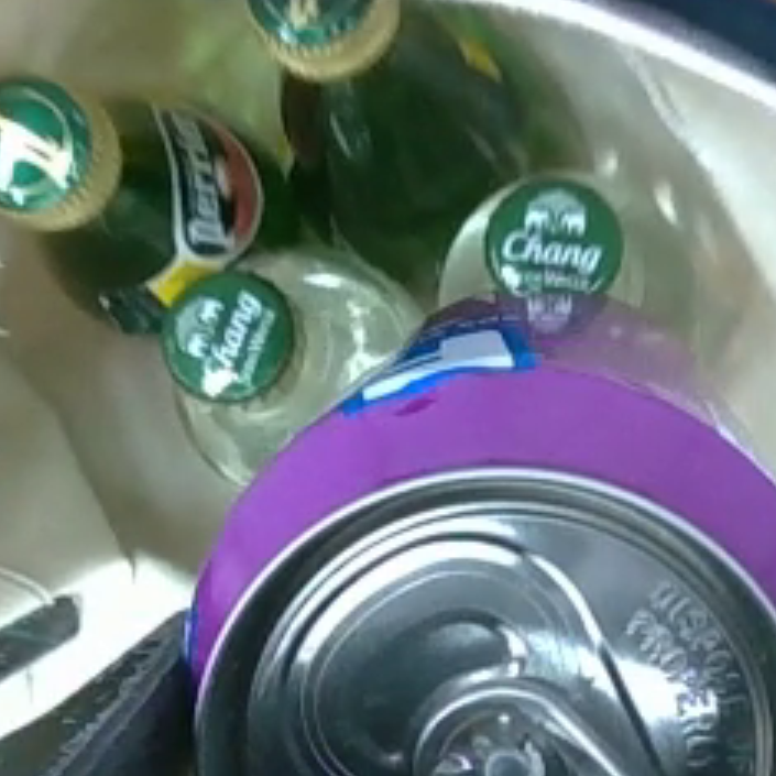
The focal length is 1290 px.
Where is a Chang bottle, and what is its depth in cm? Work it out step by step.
Pixel: (179, 199)
Edge pixels: (48, 248), (193, 114)
Apparent span = √((193 - 48)² + (248 - 114)²) = 197 px
Real span ≈ 4.5 cm
Distance from the camera = focal length × real span / apparent span = 1290 × 4.5 / 197 = 29.5 cm
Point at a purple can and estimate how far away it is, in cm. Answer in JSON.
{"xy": [523, 645], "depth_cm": 11.4}
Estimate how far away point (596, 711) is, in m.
0.114
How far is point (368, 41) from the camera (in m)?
0.247
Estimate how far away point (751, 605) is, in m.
0.113
